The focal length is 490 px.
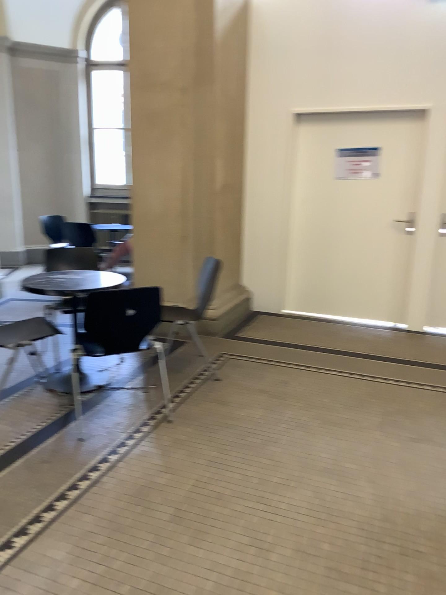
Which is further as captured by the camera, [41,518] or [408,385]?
[408,385]

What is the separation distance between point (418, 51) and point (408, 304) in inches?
88.3

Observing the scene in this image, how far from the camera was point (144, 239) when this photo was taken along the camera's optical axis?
4.41 m

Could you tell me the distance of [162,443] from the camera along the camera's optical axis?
8.63 ft

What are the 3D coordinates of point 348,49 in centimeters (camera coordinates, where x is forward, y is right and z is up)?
(445, 112, 222)

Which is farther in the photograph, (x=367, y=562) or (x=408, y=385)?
(x=408, y=385)

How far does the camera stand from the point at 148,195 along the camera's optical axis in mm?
4285

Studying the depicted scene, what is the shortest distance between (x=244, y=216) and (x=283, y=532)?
3428mm

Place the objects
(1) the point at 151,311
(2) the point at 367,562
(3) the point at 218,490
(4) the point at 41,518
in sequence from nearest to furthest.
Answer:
(2) the point at 367,562 < (4) the point at 41,518 < (3) the point at 218,490 < (1) the point at 151,311

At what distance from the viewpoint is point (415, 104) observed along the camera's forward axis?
432 cm

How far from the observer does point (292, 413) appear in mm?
2980

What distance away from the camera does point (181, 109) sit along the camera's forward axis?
397 cm

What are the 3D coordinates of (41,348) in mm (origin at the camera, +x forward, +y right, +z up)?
(2848, -1050, -305)

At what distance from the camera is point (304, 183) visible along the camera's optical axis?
4.91 metres

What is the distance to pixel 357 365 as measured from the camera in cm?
379

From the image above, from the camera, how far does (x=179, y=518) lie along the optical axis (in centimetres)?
205

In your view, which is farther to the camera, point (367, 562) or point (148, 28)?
point (148, 28)

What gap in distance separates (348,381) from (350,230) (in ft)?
6.24

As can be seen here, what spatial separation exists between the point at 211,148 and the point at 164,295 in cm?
132

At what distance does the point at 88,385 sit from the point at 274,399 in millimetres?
1245

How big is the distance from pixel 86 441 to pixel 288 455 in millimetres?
1063

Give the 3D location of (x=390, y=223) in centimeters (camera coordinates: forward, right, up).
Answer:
(471, 158, 69)

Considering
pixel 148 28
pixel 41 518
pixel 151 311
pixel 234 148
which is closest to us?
pixel 41 518
